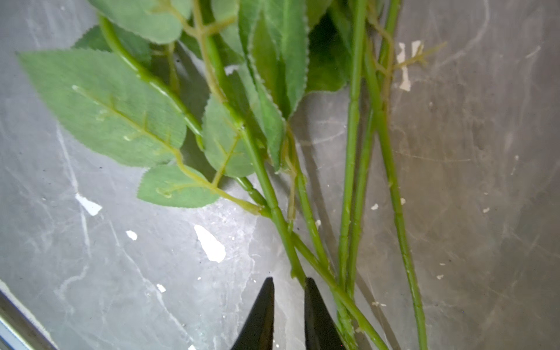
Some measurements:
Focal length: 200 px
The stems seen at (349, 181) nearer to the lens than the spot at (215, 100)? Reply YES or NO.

NO

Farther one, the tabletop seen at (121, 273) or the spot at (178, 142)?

The tabletop seen at (121, 273) is farther.

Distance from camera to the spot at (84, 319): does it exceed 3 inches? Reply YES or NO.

YES

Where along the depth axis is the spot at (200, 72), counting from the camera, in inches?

The camera is 4.0 inches from the spot at (200, 72).

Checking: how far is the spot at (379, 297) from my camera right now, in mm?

The camera is 140 millimeters from the spot at (379, 297).

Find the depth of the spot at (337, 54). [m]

Depth: 0.096 meters.

